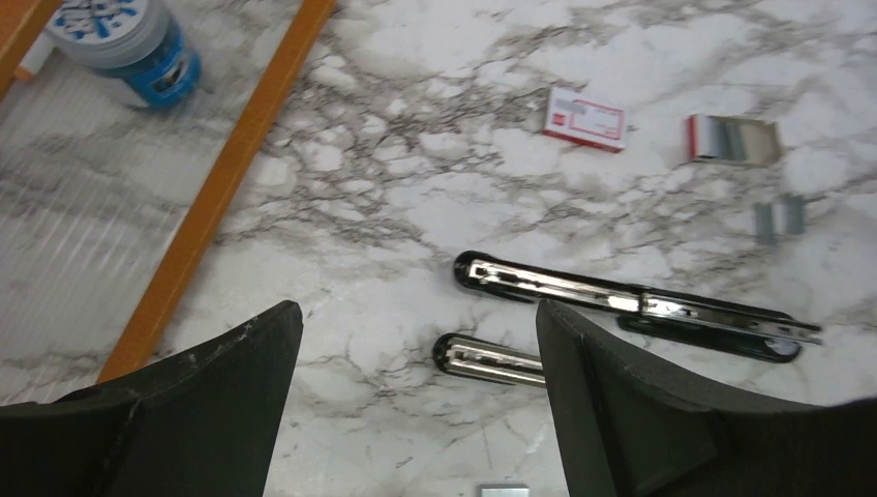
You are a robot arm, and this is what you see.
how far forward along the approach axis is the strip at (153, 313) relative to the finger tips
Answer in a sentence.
The approach depth from the fingertips to the strip at (153, 313) is about 7.3 cm.

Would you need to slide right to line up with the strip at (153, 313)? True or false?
False.

